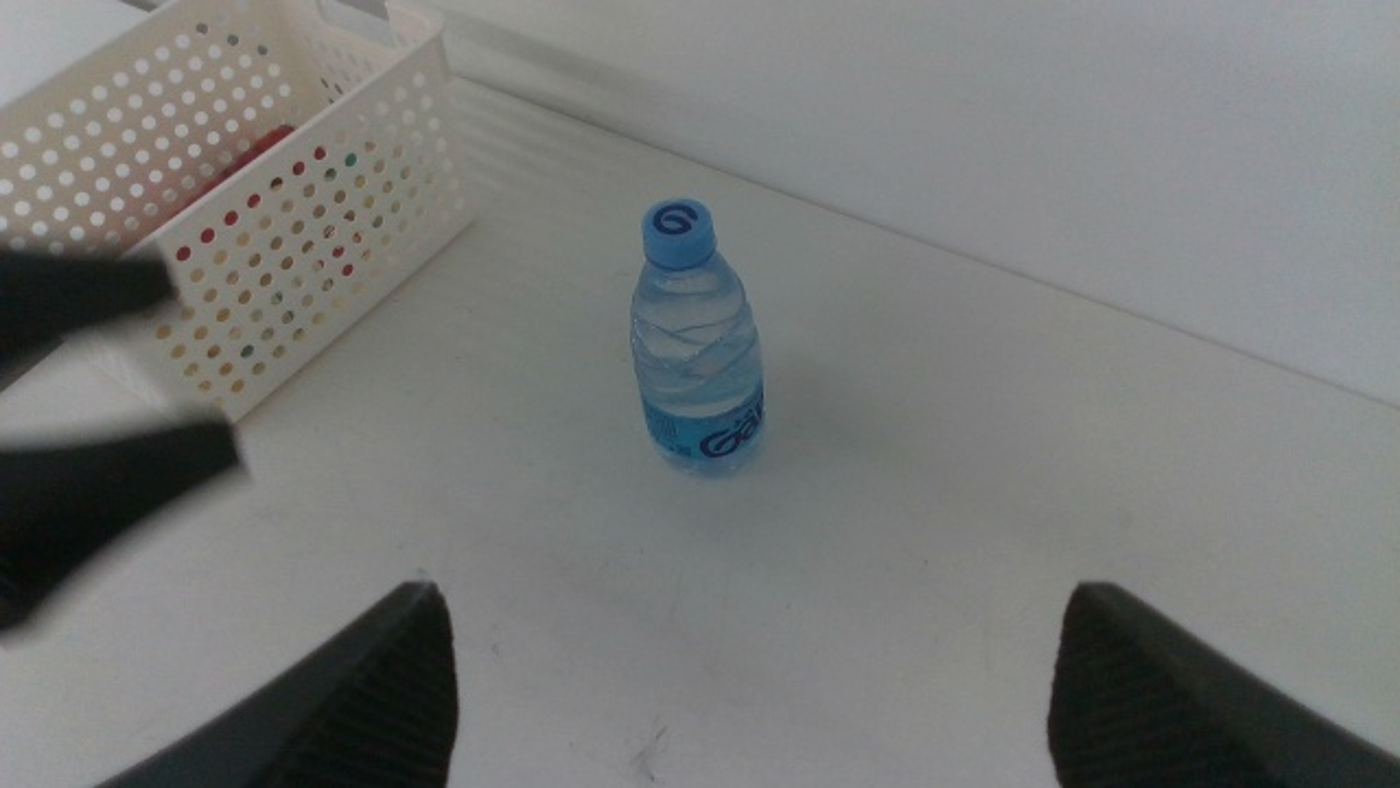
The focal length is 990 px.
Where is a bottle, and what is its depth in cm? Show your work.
Pixel: (696, 364)
Edge pixels: (633, 346), (755, 329)
Size in pixels = √((755 - 633)² + (346 - 329)²) = 123 px
Real size ≈ 5.9 cm
Depth = focal length · real size / size in pixels = 990 · 5.9 / 123 = 47.5 cm
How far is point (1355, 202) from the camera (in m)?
0.483
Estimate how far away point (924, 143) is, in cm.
61.3
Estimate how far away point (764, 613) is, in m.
0.492
